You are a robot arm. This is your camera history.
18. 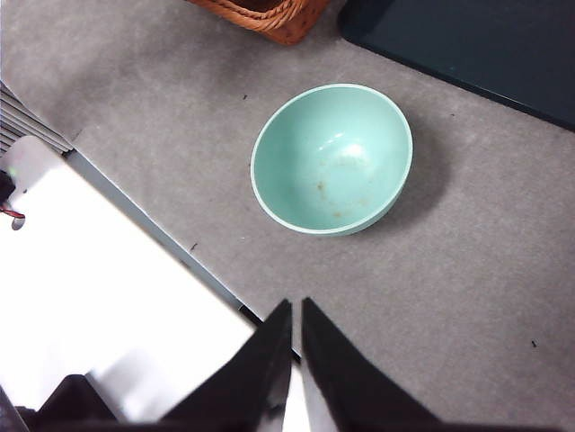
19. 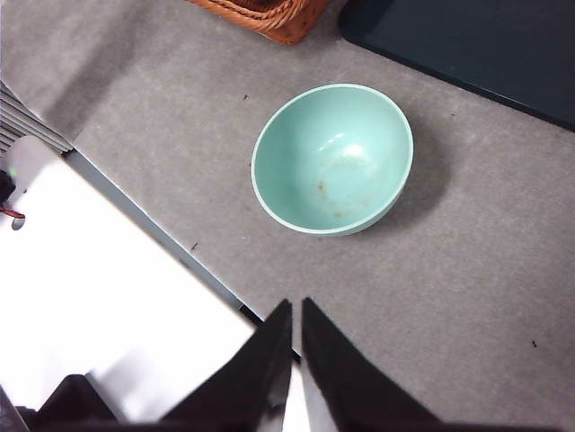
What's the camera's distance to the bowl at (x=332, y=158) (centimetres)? 34.8 cm
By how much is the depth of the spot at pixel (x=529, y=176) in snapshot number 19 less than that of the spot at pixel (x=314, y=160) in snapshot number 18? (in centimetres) 5.1 cm
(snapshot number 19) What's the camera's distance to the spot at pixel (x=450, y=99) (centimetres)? 33.8 cm
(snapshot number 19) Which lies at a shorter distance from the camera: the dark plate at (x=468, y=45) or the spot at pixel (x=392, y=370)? The spot at pixel (x=392, y=370)
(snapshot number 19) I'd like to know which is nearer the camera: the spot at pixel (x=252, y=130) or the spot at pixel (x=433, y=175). The spot at pixel (x=433, y=175)
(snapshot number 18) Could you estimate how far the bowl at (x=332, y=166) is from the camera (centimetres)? 34.7 cm
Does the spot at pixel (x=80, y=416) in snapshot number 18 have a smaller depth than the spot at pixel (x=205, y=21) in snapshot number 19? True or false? True
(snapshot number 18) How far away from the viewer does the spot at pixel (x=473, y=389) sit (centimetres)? 26.6 cm
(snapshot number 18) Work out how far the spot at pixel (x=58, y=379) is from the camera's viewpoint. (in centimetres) 37.0 cm
